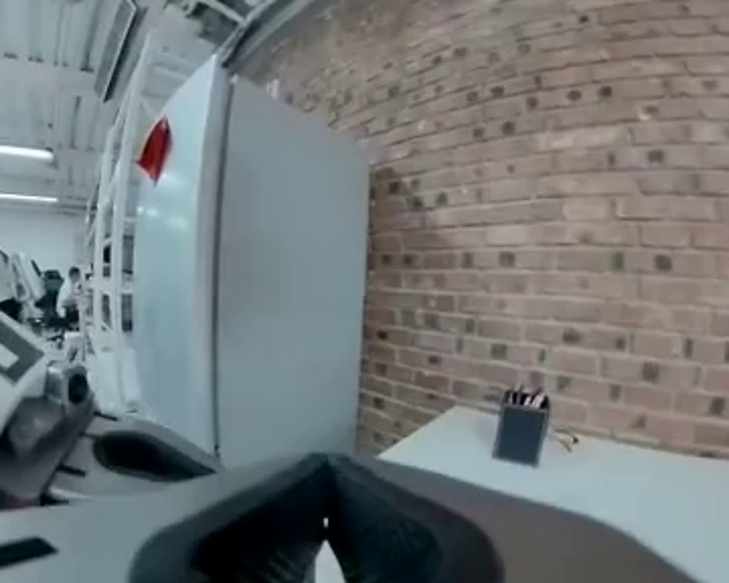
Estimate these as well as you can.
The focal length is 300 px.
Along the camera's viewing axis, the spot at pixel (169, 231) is 58cm out.
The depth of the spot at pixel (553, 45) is 64cm.
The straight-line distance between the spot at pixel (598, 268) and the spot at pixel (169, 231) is 96cm.
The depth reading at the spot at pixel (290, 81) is 131cm.
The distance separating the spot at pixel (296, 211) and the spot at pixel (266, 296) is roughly 22cm.
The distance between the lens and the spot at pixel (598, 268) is 62cm.
